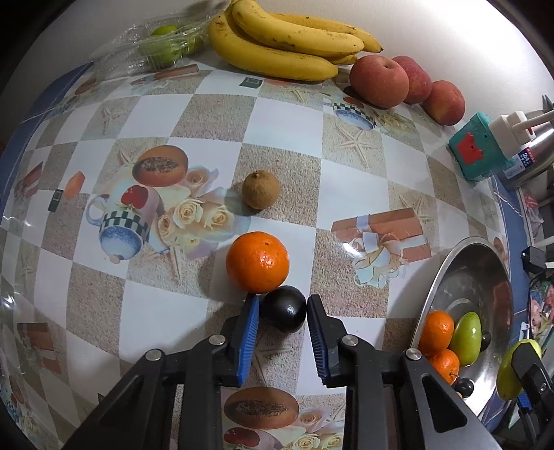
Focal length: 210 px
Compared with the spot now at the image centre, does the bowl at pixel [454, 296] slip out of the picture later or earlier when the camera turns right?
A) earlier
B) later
B

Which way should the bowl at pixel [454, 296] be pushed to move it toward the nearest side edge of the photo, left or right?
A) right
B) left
A

